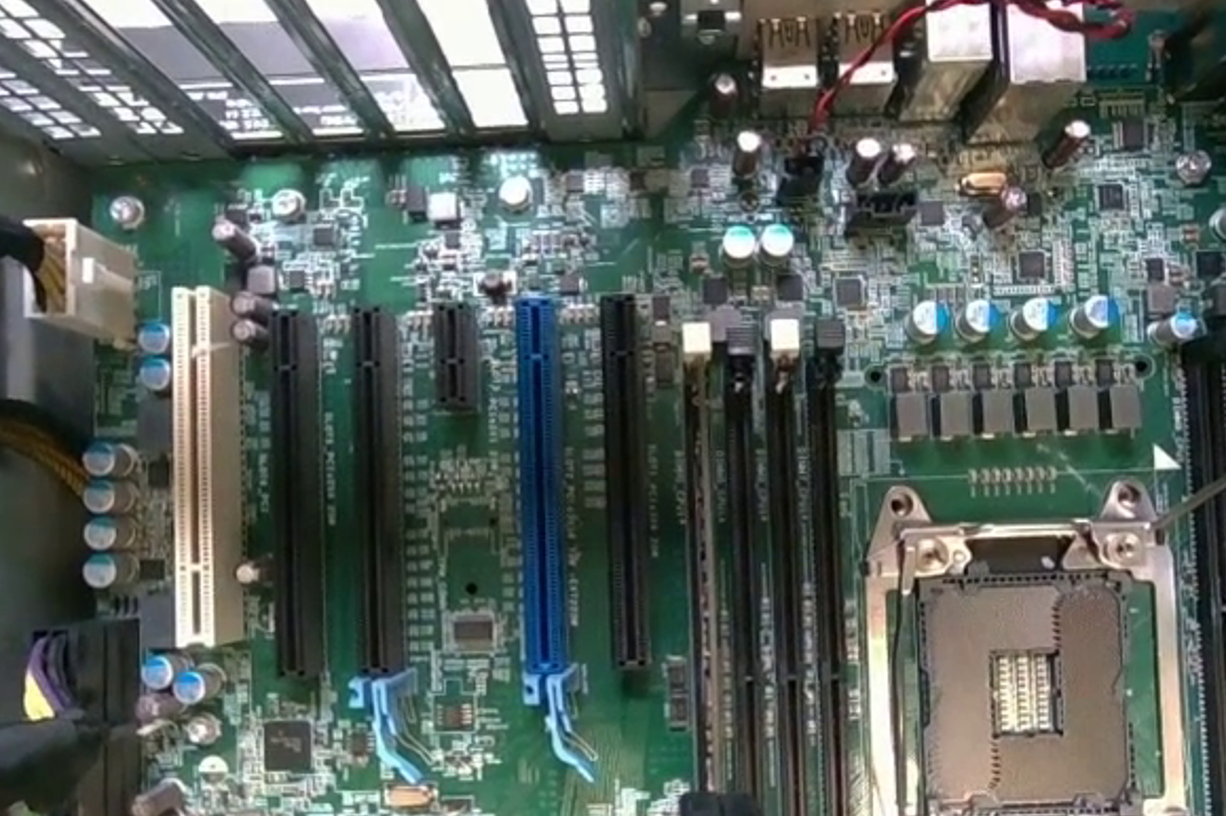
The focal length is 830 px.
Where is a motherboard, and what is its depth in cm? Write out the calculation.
Pixel: (586, 483)
Edge pixels: (95, 525), (1152, 521)
Span in the image = √((1152 − 95)² + (525 − 521)²) = 1057 px
Real span ≈ 26.1 cm
Depth = focal length × real span ÷ span in the image = 830 × 26.1 ÷ 1057 = 20.5 cm
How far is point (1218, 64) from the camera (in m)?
0.194
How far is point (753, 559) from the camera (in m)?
0.205
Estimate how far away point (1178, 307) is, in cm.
20.8
